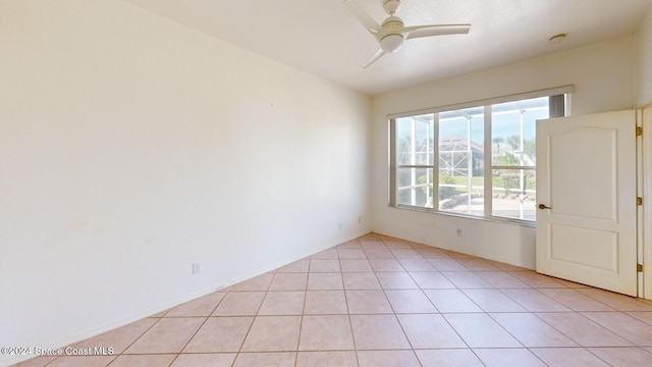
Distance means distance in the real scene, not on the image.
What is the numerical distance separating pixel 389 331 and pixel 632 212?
112 inches

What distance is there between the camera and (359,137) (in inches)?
188

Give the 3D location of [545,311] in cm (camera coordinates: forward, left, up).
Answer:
(230, -203, -118)

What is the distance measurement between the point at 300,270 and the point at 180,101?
2.39 metres

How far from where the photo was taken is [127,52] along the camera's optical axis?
7.04 feet

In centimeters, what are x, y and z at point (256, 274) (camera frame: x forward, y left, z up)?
(312, 88, -115)

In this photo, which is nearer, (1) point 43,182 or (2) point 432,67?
(1) point 43,182

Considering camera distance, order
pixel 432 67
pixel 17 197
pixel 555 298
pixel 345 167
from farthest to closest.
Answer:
pixel 345 167, pixel 432 67, pixel 555 298, pixel 17 197

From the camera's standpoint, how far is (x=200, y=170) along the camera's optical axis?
2.62 meters

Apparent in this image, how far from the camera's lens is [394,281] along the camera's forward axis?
9.68 ft

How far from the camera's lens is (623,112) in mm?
2576

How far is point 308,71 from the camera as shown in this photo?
3.69 m

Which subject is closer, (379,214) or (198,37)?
(198,37)

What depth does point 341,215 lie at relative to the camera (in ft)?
14.6

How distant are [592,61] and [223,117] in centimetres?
429

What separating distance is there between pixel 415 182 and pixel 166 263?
4027 mm

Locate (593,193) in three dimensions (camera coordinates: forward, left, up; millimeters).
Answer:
(2758, -2967, -107)

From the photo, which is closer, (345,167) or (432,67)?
(432,67)

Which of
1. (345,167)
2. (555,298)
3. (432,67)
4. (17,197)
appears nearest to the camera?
(17,197)

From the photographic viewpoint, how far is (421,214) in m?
4.43

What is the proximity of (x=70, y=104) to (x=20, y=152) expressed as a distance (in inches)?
18.0

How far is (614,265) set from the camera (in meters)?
2.64

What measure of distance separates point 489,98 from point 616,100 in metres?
1.24
